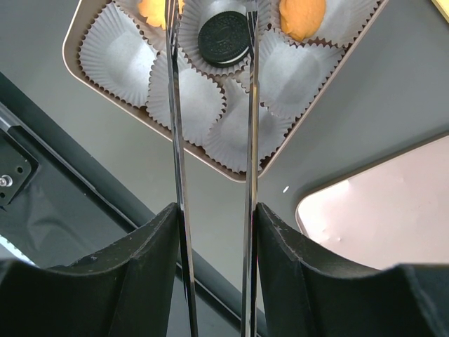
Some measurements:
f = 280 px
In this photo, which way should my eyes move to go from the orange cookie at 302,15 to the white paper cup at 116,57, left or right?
Left.
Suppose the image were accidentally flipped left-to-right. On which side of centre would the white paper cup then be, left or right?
Right.
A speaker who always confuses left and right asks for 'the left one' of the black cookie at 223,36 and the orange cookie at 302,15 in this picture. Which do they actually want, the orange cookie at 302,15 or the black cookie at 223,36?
The orange cookie.
